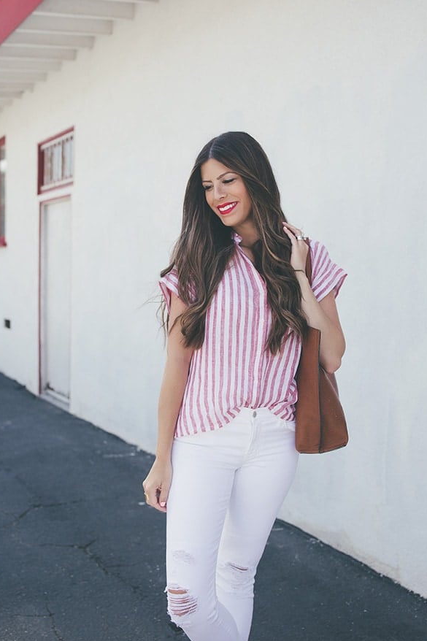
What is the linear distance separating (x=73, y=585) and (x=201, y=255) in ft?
6.54

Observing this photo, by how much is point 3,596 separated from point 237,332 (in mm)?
1933

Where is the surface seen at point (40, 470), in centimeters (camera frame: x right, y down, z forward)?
(-128, 111, 513)

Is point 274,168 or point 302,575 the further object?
point 274,168

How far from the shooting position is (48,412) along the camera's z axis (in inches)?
284

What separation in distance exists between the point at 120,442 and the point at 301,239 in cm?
431

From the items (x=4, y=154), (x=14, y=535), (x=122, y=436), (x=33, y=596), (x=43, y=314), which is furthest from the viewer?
(x=4, y=154)

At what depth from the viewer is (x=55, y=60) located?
7.00m

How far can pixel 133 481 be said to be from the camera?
4926mm

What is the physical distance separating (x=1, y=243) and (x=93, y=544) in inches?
240

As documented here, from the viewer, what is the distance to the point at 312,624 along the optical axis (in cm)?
298

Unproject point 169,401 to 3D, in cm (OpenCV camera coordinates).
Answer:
(-13, 24, 209)

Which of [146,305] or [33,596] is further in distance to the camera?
[146,305]

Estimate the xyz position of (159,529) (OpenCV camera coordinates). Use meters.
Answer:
(-0.31, 1.22, 4.05)

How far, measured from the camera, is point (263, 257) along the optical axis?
2.12 meters

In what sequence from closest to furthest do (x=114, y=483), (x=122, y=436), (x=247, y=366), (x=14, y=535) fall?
(x=247, y=366), (x=14, y=535), (x=114, y=483), (x=122, y=436)

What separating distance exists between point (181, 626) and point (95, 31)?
5421 millimetres

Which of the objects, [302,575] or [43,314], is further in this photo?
[43,314]

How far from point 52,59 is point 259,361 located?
589cm

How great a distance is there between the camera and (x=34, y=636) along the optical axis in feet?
9.30

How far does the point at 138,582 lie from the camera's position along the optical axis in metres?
3.36

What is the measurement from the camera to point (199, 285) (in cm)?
205

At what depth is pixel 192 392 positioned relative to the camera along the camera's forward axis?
2099mm
